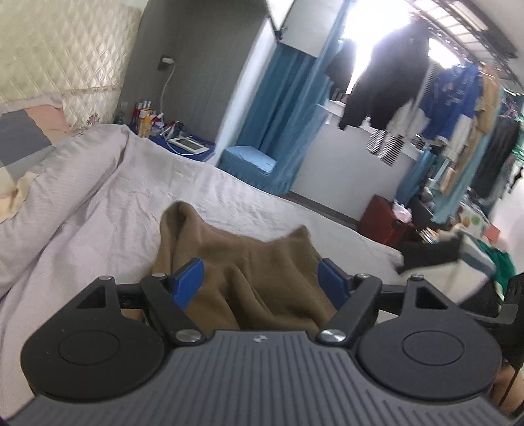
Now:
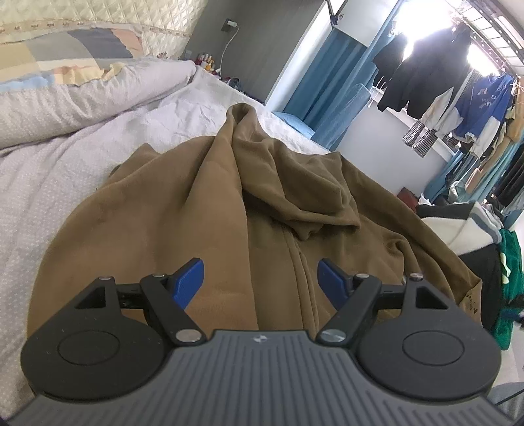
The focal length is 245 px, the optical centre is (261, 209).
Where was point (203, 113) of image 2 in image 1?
[141, 206]
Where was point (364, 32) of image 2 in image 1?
[311, 42]
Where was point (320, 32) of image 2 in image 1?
[264, 51]
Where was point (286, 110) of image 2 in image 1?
[240, 142]
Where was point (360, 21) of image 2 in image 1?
[305, 31]
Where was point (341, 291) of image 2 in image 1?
on the gripper
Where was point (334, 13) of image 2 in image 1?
[278, 28]
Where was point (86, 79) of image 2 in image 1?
out of view
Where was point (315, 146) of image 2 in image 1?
[277, 202]
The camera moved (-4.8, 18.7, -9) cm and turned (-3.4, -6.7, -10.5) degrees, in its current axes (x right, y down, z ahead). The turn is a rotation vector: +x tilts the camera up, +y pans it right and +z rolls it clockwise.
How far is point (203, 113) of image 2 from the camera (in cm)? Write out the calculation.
In image 1: (141, 206)
Lens distortion: too large to triangulate
Estimated depth ≈ 64.1 cm
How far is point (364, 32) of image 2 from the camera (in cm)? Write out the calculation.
In image 1: (311, 42)
Lens distortion: too large to triangulate
Estimated depth ≈ 159.2 cm
